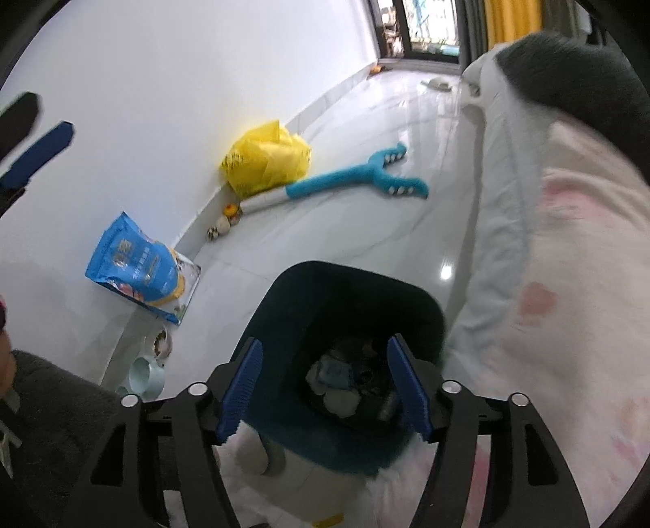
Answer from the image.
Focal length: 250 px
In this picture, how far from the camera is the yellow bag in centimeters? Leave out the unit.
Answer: 75.9
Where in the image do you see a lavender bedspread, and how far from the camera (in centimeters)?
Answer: not in this picture
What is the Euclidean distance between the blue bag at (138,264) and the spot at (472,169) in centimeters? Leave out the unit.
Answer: 110.5
